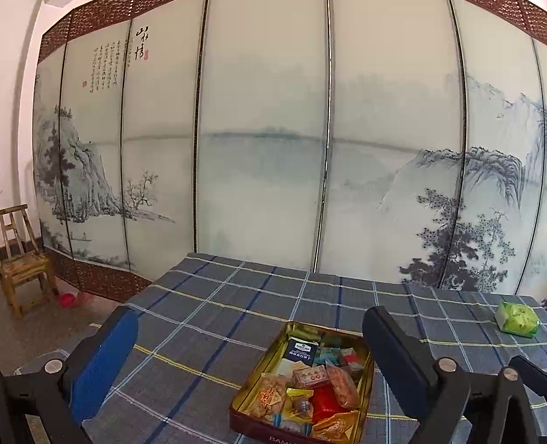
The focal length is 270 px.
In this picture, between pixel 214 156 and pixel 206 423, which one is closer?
pixel 206 423

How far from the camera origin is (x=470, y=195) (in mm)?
765

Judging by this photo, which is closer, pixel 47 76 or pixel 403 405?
pixel 403 405

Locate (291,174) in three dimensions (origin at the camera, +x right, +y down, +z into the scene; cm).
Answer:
(6.4, -16.4, 92.4)

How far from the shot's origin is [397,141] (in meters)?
0.804

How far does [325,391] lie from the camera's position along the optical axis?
1.136 ft

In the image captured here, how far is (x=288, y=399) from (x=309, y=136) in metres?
0.782

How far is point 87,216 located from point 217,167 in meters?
0.921

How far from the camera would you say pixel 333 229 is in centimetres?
93.2

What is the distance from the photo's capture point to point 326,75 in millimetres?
813

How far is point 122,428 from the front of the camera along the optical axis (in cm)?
24.0

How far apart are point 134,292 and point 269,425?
136.2cm

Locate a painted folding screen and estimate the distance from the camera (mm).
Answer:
(265,152), 928 mm

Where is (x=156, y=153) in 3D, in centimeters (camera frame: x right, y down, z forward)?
(-50.5, -30.7, 106.7)

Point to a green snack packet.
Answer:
[518,318]

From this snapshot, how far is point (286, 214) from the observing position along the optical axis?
37.86 inches

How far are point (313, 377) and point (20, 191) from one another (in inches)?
120.70

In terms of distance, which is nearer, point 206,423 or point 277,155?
point 206,423

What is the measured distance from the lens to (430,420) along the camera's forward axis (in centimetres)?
4.5

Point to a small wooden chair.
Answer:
(19, 257)

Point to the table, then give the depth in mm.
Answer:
(208, 308), 578 mm

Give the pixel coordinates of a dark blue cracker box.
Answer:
[299, 350]
